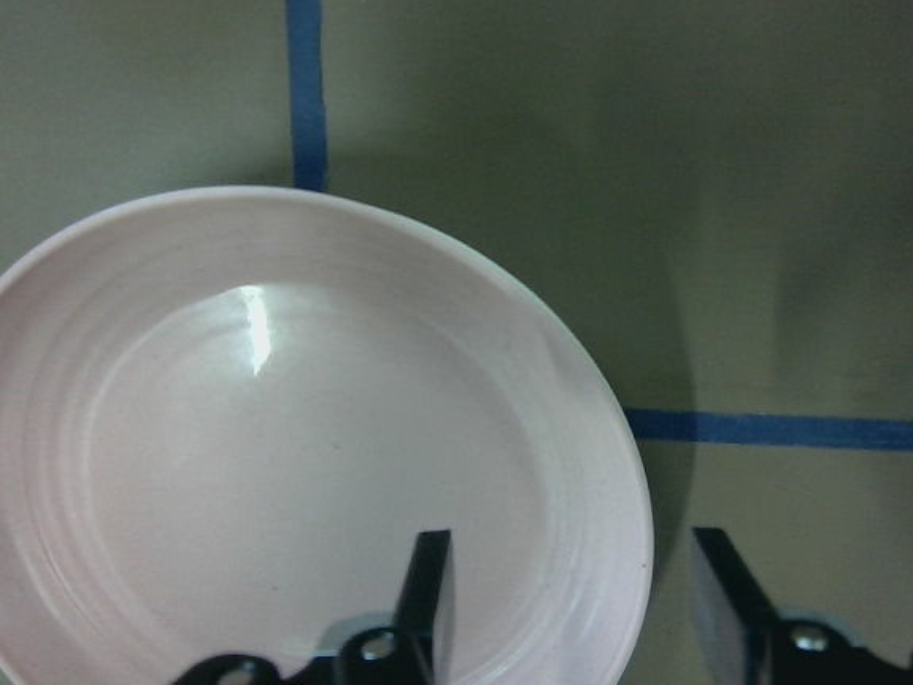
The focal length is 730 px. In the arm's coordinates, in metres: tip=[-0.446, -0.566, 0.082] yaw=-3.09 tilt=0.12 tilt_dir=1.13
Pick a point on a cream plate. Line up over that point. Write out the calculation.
Cream plate: pixel (262, 383)
Where the gripper would land: (565, 446)
Offset right in the image ≈ -0.097 m
Offset up in the image ≈ 0.017 m
Image right, in the arm's axes = (cos(yaw), sin(yaw)) = (cos(-3.09), sin(-3.09)) = (-0.999, -0.052)
Image up, in the arm's axes = (-sin(yaw), cos(yaw)) = (0.052, -0.999)
Move = offset right × image right + offset up × image up = -0.097 × (-0.999, -0.052) + 0.017 × (0.052, -0.999) = (0.098, -0.012) m
Target = tip + move = (-0.446, -0.566) + (0.098, -0.012) = (-0.348, -0.578) m
Distance to move = √(0.098² + (-0.012)²) = 0.099 m
Lined up already (within 0.02 m)? 0.099 ≥ 0.02, so no
